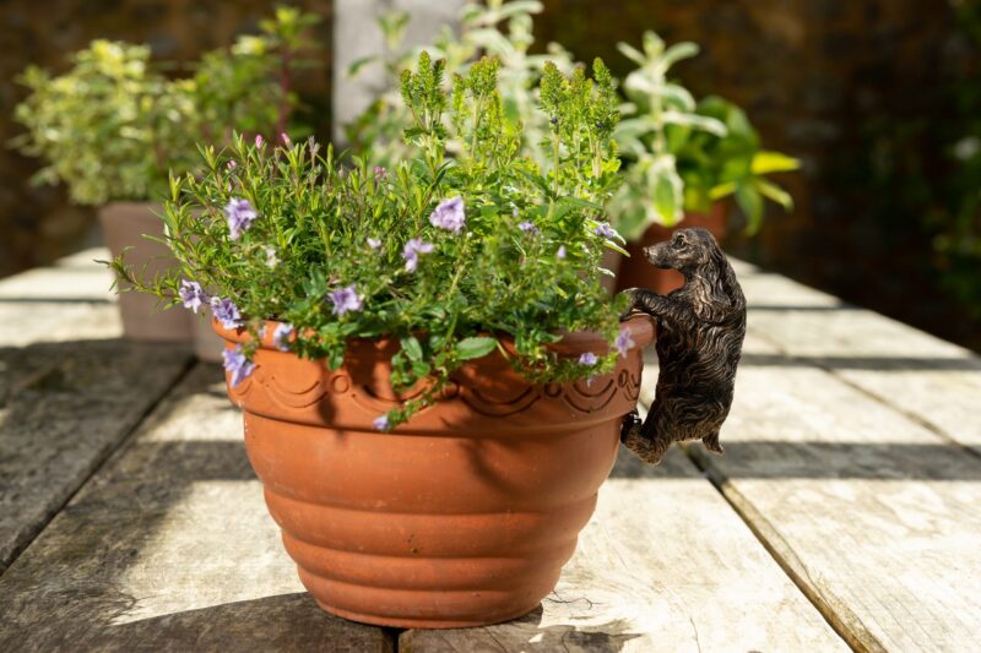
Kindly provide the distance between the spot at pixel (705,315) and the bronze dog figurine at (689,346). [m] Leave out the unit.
0.014

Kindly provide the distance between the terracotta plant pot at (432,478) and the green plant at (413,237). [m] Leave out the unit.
0.091

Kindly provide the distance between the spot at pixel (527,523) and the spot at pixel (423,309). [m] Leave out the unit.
0.099

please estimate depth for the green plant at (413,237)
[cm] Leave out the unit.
68.4

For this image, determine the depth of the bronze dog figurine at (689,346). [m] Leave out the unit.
0.732

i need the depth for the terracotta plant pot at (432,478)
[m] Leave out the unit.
0.680

